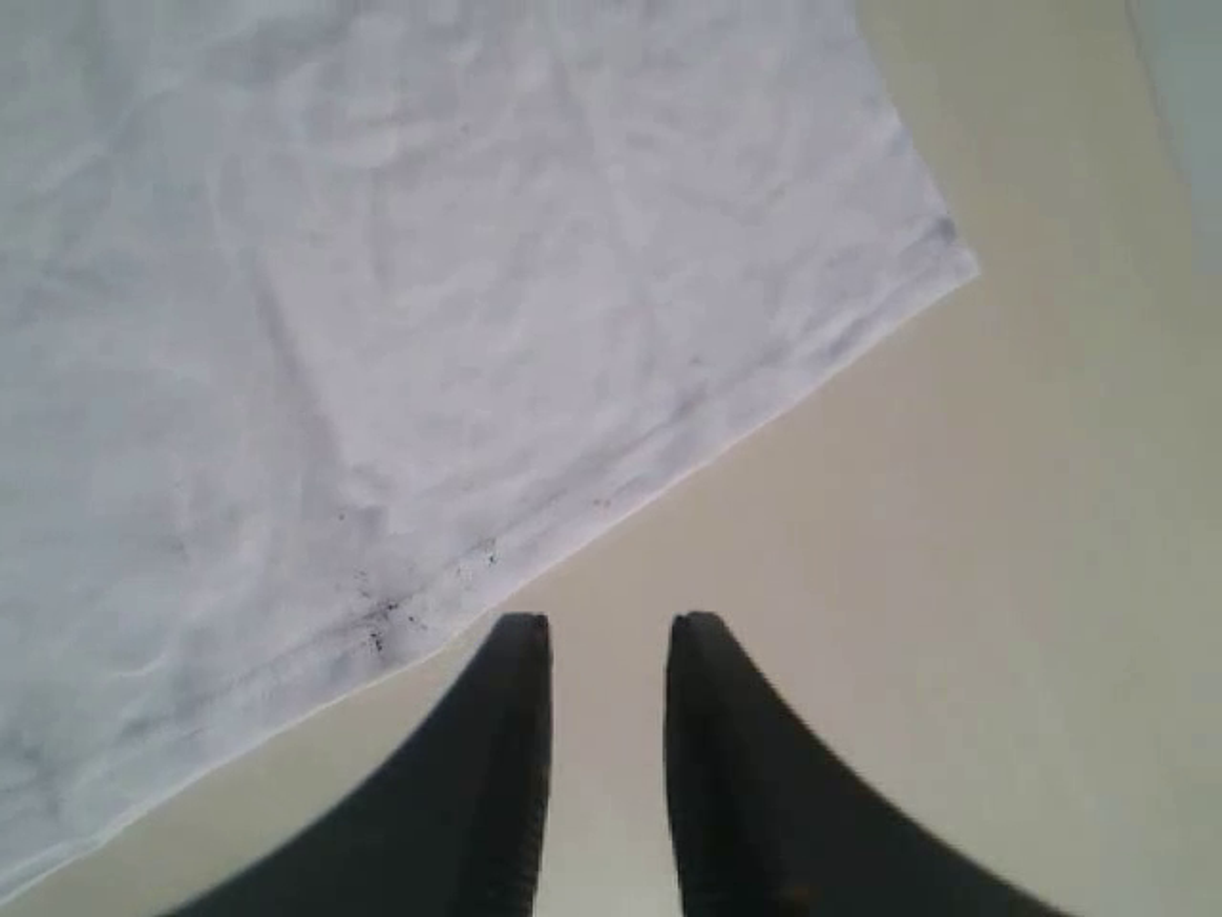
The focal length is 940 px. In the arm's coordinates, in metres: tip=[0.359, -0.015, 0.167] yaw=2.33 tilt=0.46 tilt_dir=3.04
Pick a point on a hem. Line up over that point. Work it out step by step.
Hem: pixel (631, 480)
Where the gripper would land: (387, 485)
Gap right in the picture ≈ 0.082 m
Gap up in the picture ≈ -0.001 m
Picture right, in the arm's axes = (cos(yaw), sin(yaw)) = (cos(2.33), sin(2.33)) = (-0.688, 0.725)
Picture up, in the arm's axes = (-sin(yaw), cos(yaw)) = (-0.725, -0.688)
Move = gap right × picture right + gap up × picture up = 0.082 × (-0.688, 0.725) + (-0.001) × (-0.725, -0.688) = (-0.056, 0.060) m
New position = tip + move = (0.359, -0.015) + (-0.056, 0.060) = (0.303, 0.045) m
Length of the move = √((-0.056)² + 0.060²) = 0.082 m
Lined up before the move (within 0.02 m)? 0.082 ≥ 0.02, so no
